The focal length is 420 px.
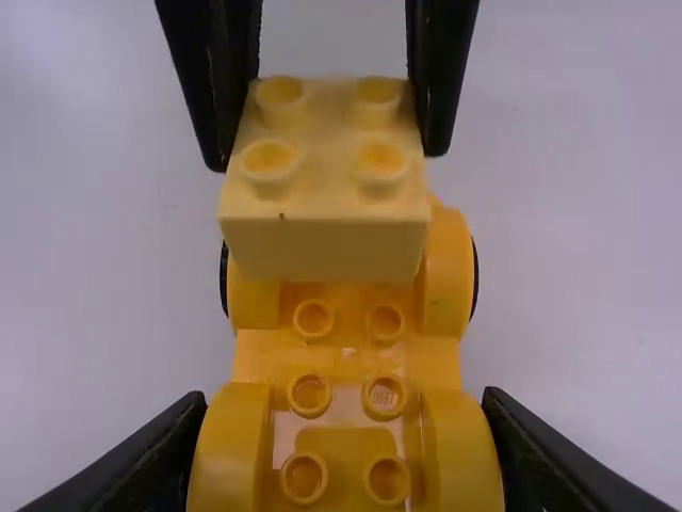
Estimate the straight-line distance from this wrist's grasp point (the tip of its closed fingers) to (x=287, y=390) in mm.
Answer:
17

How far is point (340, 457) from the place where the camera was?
0.082 m

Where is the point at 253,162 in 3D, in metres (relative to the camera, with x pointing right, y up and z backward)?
(-0.014, 0.016, -0.066)

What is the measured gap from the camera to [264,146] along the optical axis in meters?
0.067

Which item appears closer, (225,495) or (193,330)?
(225,495)

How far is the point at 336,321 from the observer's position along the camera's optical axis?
9.6cm

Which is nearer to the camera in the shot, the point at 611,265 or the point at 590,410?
the point at 590,410

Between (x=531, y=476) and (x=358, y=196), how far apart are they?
5.5 centimetres

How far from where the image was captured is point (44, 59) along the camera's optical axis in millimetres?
164

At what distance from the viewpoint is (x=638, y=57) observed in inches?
6.98

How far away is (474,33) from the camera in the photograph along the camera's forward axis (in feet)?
0.592

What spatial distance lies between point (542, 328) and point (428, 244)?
5.1cm

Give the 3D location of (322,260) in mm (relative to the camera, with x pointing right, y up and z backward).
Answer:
(-3, 0, -73)

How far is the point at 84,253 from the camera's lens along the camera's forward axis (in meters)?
0.126

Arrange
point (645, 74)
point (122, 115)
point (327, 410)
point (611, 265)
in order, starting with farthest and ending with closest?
point (645, 74) → point (122, 115) → point (611, 265) → point (327, 410)

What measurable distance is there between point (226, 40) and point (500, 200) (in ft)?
0.342

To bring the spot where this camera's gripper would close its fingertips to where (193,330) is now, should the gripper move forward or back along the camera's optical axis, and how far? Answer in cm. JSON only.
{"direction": "forward", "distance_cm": 2.1}

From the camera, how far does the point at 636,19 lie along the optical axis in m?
0.190

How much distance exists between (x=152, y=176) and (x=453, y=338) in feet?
0.358

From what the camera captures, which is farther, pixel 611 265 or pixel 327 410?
pixel 611 265

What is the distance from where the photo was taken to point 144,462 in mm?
66

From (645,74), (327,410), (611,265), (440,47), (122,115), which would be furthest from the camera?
(645,74)

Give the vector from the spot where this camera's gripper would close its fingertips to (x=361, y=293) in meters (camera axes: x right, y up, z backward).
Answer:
(0.004, 0.027, -0.003)

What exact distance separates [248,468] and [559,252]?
4.37 inches

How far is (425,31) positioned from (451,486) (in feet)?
0.243

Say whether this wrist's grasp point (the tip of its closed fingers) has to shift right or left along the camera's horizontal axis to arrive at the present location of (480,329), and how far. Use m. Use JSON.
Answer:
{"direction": "right", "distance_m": 0.039}

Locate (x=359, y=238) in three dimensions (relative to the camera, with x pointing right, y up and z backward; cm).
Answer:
(0.3, 0.4, -6.8)
